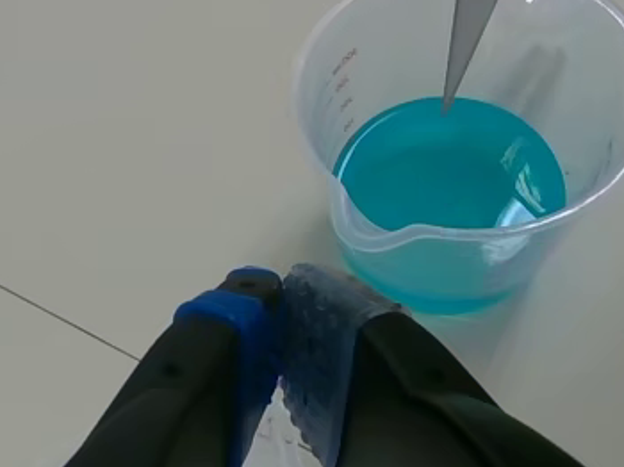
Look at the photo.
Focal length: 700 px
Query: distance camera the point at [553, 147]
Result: 10.6 in
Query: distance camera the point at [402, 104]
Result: 10.8 in
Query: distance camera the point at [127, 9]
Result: 13.5 in
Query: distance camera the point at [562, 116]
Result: 10.5 in
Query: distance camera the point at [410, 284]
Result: 9.2 in
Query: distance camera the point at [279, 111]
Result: 12.2 in
